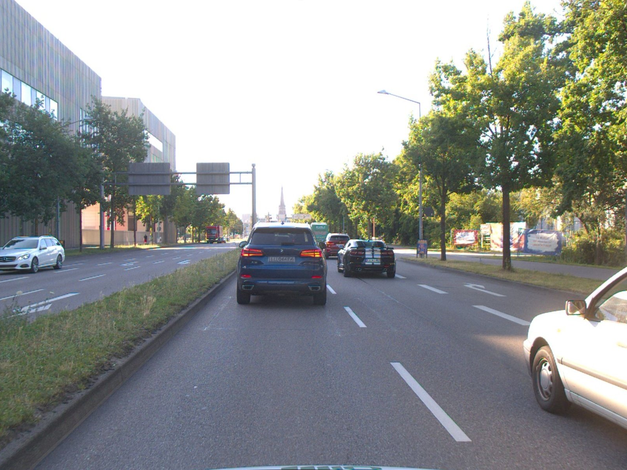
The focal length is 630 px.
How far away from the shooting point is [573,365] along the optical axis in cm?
527

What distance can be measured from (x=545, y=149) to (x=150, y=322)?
1854cm

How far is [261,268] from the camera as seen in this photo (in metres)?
12.6

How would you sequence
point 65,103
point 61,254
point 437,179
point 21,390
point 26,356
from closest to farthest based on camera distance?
point 21,390 < point 26,356 < point 61,254 < point 437,179 < point 65,103

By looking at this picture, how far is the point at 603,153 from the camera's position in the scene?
1770 cm

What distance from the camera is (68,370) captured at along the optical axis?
580 centimetres

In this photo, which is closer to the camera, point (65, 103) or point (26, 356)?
point (26, 356)

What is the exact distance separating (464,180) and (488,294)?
19406 millimetres

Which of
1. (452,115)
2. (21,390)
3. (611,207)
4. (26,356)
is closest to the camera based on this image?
(21,390)

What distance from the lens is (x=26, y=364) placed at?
5807 mm

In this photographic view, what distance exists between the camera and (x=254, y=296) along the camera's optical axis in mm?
13414

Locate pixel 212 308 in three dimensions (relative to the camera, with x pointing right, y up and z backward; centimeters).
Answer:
(-209, -144, -1305)

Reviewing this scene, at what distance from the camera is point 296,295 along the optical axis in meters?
13.1

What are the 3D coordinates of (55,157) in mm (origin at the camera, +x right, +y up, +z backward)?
(-17100, 4911, -41533)

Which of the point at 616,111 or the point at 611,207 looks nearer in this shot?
the point at 616,111

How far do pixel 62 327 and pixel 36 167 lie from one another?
3725 centimetres

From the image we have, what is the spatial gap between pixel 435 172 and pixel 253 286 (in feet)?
75.9

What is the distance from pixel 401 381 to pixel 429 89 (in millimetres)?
19766

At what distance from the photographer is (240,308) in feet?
43.4

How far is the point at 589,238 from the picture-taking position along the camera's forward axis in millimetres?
37054

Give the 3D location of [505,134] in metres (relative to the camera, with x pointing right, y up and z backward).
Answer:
(7.27, 3.63, -24.18)

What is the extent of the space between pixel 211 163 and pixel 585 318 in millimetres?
57656

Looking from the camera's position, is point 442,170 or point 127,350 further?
point 442,170
